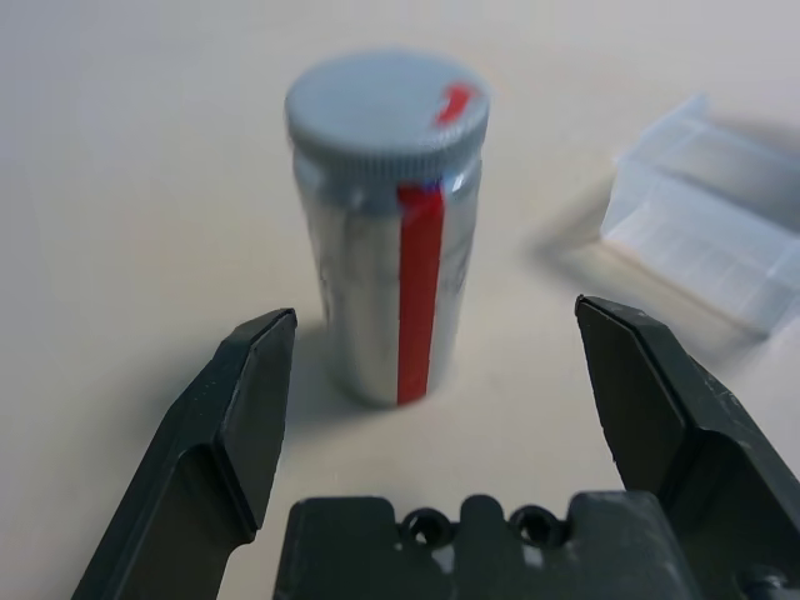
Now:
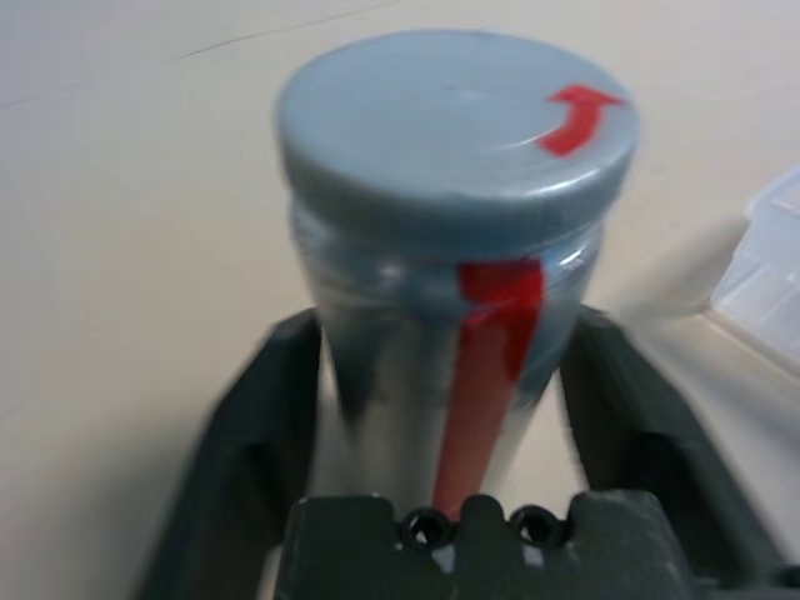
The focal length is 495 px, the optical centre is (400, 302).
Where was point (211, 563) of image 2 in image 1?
on the gripper
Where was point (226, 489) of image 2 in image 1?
on the gripper
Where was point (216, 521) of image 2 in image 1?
on the gripper
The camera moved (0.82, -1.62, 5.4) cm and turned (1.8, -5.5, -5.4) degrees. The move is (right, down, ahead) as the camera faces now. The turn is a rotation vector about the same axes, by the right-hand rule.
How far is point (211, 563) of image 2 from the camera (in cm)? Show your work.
In image 1: it moves with the camera, so can't triangulate
Estimated depth ≈ 6.3 cm
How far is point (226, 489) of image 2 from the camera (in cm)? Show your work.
In image 1: it moves with the camera, so can't triangulate
Estimated depth ≈ 6.9 cm
